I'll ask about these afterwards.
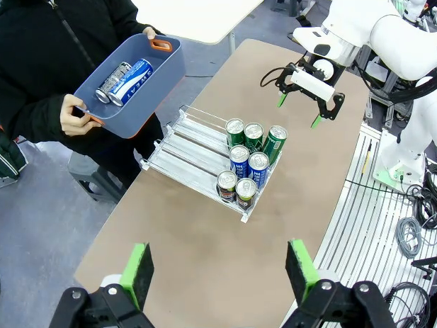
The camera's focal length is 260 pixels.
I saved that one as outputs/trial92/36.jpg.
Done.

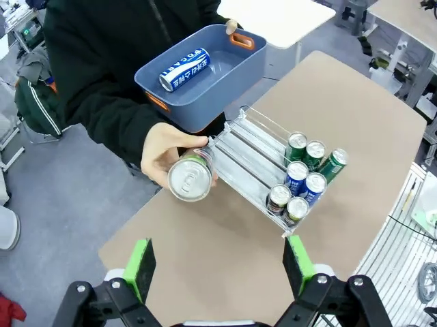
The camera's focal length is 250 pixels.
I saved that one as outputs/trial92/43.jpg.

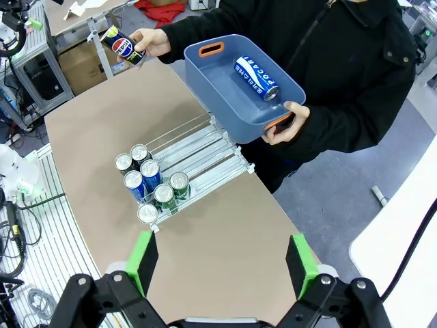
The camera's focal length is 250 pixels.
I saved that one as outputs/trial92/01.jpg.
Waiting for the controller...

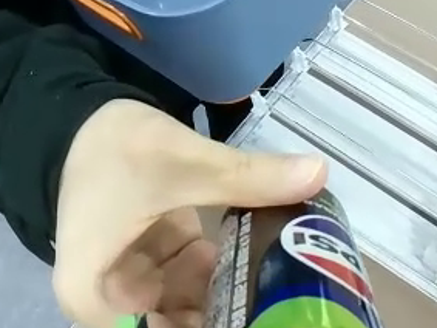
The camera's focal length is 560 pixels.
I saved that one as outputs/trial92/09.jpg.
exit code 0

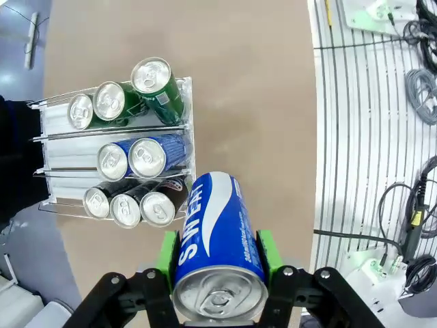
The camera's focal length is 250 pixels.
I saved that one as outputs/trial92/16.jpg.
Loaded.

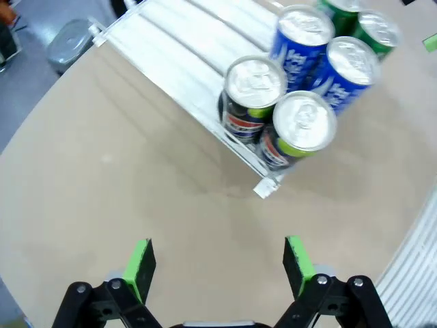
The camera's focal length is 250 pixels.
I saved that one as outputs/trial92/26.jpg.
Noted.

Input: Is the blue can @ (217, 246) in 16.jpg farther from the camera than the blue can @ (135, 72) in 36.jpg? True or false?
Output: false
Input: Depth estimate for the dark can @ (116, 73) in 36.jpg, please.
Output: approx. 24.4 in
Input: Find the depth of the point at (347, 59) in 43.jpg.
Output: approx. 86.1 in
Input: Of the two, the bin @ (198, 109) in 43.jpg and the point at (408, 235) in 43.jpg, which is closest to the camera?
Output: the bin @ (198, 109) in 43.jpg
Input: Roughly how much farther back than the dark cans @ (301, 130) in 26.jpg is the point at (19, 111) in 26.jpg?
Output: approx. 43.7 in
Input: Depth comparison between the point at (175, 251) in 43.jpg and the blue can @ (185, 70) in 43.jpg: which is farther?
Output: the point at (175, 251) in 43.jpg
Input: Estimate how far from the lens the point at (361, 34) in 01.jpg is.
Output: approx. 18.0 in
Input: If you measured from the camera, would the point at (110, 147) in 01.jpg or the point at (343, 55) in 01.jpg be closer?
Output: the point at (343, 55) in 01.jpg
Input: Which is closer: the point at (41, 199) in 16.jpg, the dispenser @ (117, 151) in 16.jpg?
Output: the dispenser @ (117, 151) in 16.jpg
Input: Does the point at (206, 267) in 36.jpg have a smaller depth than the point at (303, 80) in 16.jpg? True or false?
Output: false
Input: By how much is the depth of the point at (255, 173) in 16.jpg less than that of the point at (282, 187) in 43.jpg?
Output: 5.9 in
